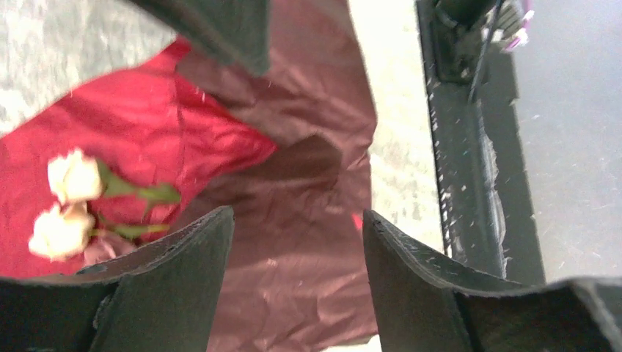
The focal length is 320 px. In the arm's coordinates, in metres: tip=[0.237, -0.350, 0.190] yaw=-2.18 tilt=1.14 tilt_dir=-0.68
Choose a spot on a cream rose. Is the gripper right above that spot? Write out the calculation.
Cream rose: pixel (59, 241)
Where the gripper would land: (280, 232)
Gap right in the picture ≈ -0.177 m
Gap up in the picture ≈ -0.010 m
Picture right, in the arm's axes = (cos(yaw), sin(yaw)) = (cos(-2.18), sin(-2.18)) = (-0.572, -0.820)
Picture up, in the arm's axes = (-sin(yaw), cos(yaw)) = (0.820, -0.572)
Move = gap right · picture right + gap up · picture up = -0.177 · (-0.572, -0.820) + (-0.010) · (0.820, -0.572) = (0.093, 0.151) m
Goal = tip + move = (0.237, -0.350) + (0.093, 0.151) = (0.330, -0.199) m
Distance to move = √(0.093² + 0.151²) = 0.177 m
Lined up (within 0.02 m)? 0.177 ≥ 0.02, so no
